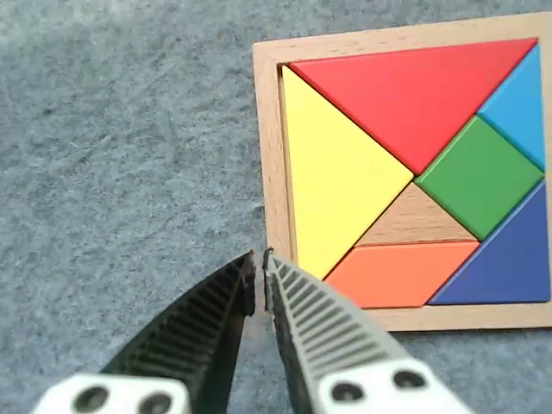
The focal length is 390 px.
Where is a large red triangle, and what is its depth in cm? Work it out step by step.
Pixel: (415, 86)
Opposite edges: (412, 50), (424, 168)
Span in pixels = √((424 - 412)² + (168 - 50)²) = 119 px
Physical span ≈ 4.6 cm
Distance from the camera = focal length · physical span / span in pixels = 390 · 4.6 / 119 = 15.1 cm
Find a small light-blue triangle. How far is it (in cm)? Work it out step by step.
Pixel: (522, 96)
Opposite edges: (478, 110), (541, 107)
Span in pixels = √((541 - 478)² + (110 - 107)²) = 63 px
Physical span ≈ 2.3 cm
Distance from the camera = focal length · physical span / span in pixels = 390 · 2.3 / 63 = 14.2 cm
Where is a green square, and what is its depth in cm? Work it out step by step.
Pixel: (479, 173)
Opposite edges: (448, 211), (510, 144)
Span in pixels = √((510 - 448)² + (211 - 144)²) = 91 px
Physical span ≈ 3.4 cm
Distance from the camera = focal length · physical span / span in pixels = 390 · 3.4 / 91 = 14.6 cm
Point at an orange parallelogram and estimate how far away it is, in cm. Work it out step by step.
Pixel: (397, 272)
Opposite edges: (400, 244), (403, 307)
Span in pixels = √((403 - 400)² + (307 - 244)²) = 63 px
Physical span ≈ 2.5 cm
Distance from the camera = focal length · physical span / span in pixels = 390 · 2.5 / 63 = 15.5 cm
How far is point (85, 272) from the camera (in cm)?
17.6
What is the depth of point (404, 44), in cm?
15.3
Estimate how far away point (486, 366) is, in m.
0.16
